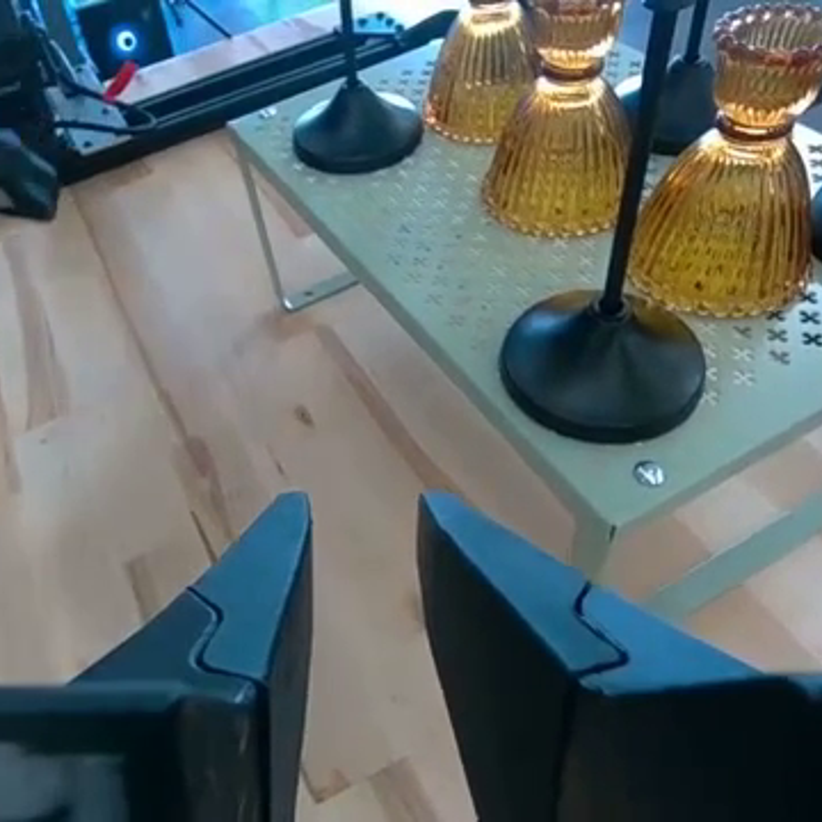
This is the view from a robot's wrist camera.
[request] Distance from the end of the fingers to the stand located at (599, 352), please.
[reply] 6.6 in
